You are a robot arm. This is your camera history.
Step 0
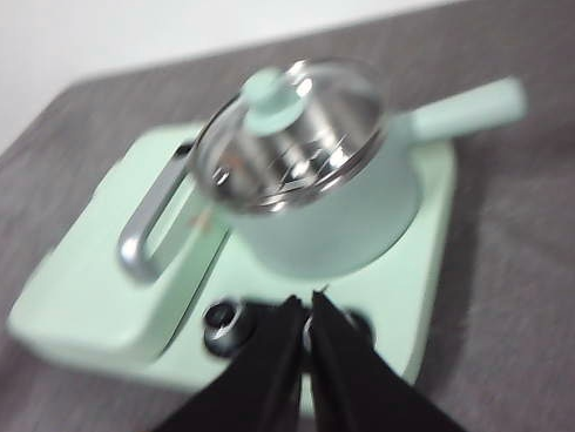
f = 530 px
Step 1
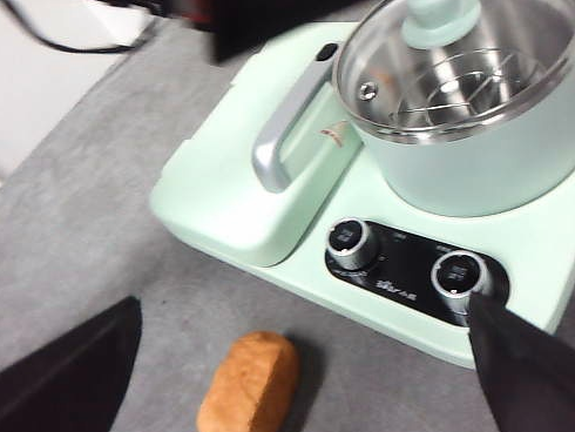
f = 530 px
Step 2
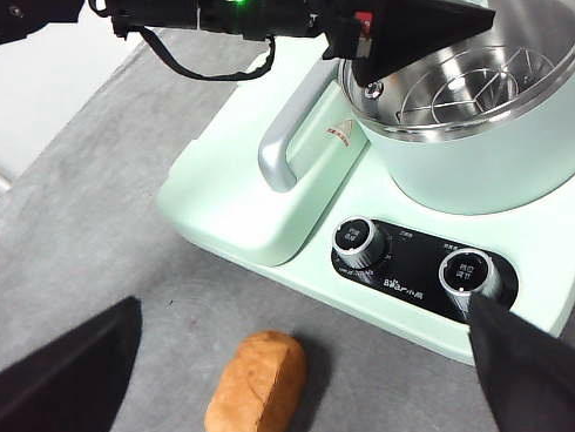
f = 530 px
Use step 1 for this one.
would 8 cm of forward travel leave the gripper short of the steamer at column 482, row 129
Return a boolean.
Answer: true
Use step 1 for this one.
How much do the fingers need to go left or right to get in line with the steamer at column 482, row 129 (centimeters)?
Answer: right: 10.0 cm
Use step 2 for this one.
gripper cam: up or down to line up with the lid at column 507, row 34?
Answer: up
